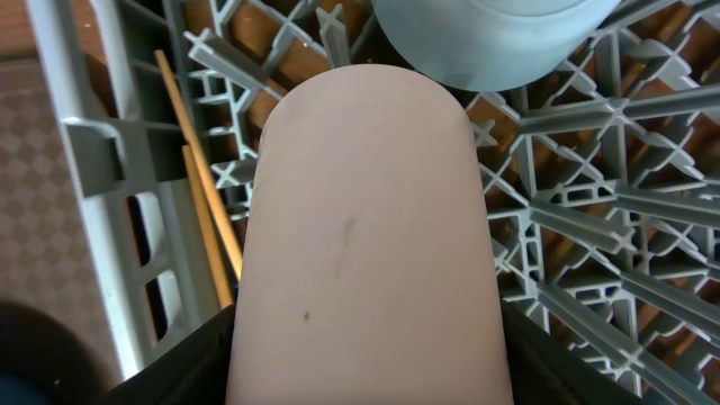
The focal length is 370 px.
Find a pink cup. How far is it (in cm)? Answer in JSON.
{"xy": [366, 225], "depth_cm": 7.2}
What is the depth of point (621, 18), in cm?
19.8
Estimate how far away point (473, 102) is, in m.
0.214
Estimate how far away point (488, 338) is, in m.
0.072
